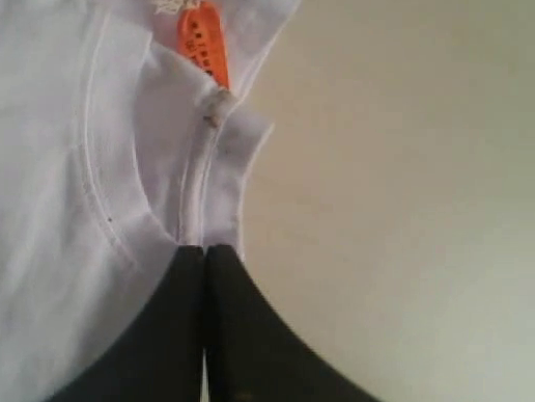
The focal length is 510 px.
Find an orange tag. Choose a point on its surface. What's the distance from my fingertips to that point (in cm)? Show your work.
Where the fingertips would meet: at (208, 286), depth ≈ 12.0 cm
Orange tag: at (201, 45), depth ≈ 21.4 cm
Forward = object depth - fingertip depth = 21.4 - 12.0 = 9.4 cm
Right of the fingertips ≈ -0.1 cm
Down from the fingertips ≈ -7.4 cm
Straight-line distance = √(forward² + right² + down²) = √(9.4² + (-0.1)² + (-7.4)²) = 12.0 cm
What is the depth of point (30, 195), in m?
0.201
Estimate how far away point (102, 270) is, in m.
0.206
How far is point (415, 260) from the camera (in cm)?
25.4
